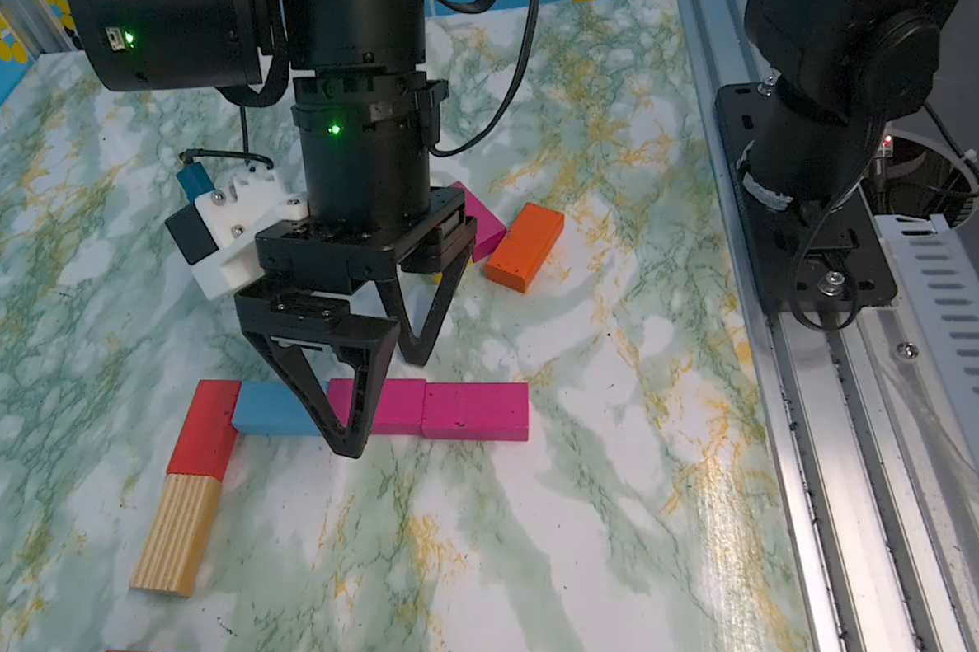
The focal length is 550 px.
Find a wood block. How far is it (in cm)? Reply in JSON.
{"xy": [534, 233], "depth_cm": 37.5}
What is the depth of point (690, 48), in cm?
47.7
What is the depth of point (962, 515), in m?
0.26
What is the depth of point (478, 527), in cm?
29.5
